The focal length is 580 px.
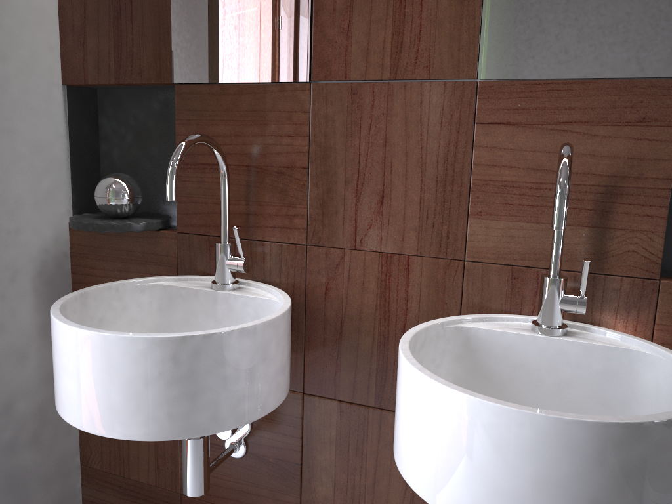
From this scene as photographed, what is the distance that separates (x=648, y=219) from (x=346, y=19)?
2.06 ft

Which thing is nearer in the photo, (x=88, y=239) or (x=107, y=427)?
(x=107, y=427)

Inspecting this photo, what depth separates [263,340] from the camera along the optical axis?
3.11ft

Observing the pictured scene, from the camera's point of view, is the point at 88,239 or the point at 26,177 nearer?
the point at 26,177

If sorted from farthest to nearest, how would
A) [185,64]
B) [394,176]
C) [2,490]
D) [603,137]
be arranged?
[2,490], [185,64], [394,176], [603,137]

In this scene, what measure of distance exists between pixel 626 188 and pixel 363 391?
0.61m

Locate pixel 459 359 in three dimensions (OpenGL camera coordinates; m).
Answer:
(0.21, -0.19, -1.00)

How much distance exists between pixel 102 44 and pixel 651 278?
3.92 feet

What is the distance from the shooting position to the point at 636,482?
2.11 feet

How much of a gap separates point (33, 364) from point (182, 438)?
65cm

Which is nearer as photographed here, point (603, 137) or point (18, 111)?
point (603, 137)

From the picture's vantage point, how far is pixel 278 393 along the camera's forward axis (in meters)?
1.01

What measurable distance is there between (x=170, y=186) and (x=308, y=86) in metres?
0.33

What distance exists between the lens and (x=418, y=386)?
75 centimetres

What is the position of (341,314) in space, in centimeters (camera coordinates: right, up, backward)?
(1, -12, -117)

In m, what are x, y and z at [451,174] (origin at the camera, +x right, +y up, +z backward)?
(0.21, 0.14, -1.05)

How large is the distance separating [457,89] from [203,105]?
1.73ft

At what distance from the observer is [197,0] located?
1176 mm

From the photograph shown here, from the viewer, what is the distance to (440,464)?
28.5 inches

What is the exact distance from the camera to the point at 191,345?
0.87 m

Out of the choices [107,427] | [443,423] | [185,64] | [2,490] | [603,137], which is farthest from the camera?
[2,490]

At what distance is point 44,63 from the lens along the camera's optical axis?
1.30 m

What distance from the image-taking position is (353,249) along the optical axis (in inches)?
44.8
